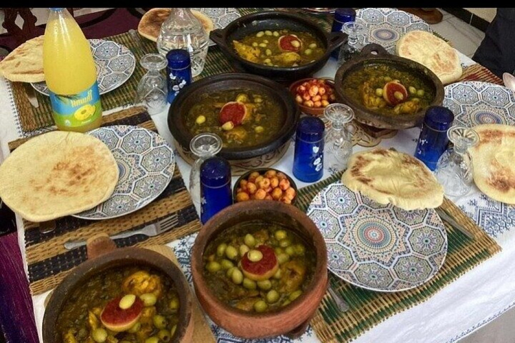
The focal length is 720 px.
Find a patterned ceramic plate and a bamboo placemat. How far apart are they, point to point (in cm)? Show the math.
Patterned ceramic plate: at (378, 240), depth ≈ 144.1 cm
Bamboo placemat: at (399, 300), depth ≈ 136.2 cm
Difference across the image ≈ 10.9 cm
Depth difference = 144.1 - 136.2 = 7.9 cm
Total distance = sqrt(difference across the image^2 + depth difference^2) = sqrt(10.9^2 + 7.9^2) = 13.5 cm
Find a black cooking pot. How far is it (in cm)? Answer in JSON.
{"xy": [273, 25], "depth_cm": 203.3}
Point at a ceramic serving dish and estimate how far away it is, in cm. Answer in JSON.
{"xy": [270, 320], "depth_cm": 116.6}
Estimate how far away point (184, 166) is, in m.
1.628
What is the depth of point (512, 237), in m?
1.489
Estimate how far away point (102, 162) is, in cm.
154.5
